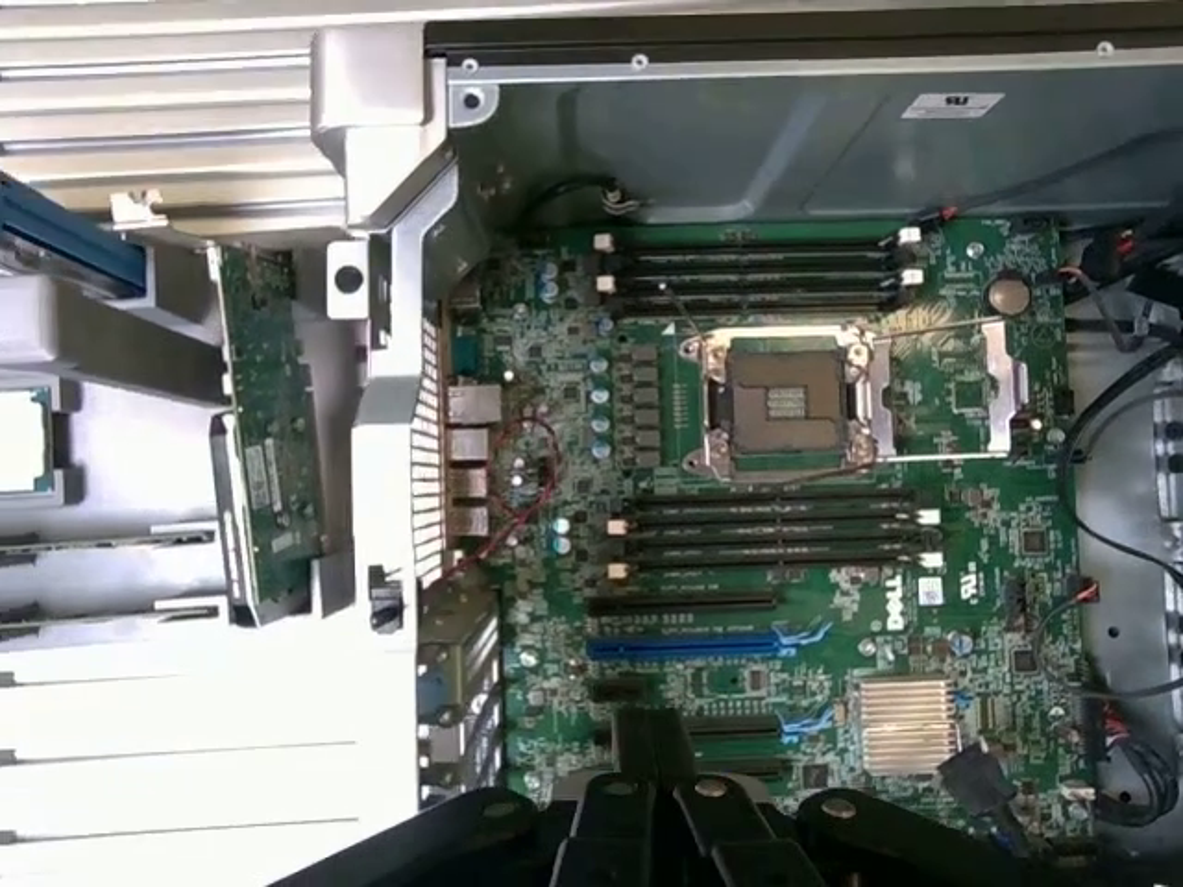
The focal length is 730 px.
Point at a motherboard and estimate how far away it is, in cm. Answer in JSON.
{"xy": [962, 396], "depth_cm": 36.1}
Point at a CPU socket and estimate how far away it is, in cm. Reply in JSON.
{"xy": [780, 396], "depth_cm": 36.1}
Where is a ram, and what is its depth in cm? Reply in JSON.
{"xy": [758, 261], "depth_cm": 36.0}
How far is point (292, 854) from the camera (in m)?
0.369
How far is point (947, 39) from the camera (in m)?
0.211
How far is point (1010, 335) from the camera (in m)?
0.362
